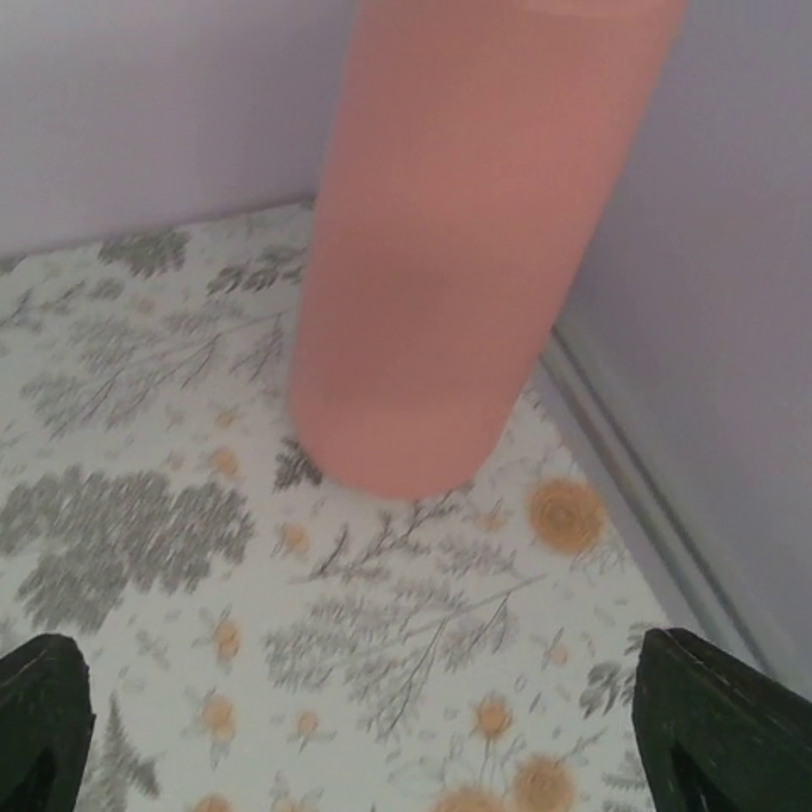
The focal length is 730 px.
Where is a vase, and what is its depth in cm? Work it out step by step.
Position in the image: (464, 254)
Edges: (327, 167), (577, 267)
Apparent size = √((577 - 327)² + (267 - 167)²) = 269 px
Real size ≈ 9.7 cm
Depth = focal length × real size / apparent size = 730 × 9.7 / 269 = 26.3 cm
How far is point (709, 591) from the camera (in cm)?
40.0
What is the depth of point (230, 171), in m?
0.472
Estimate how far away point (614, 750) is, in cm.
35.0
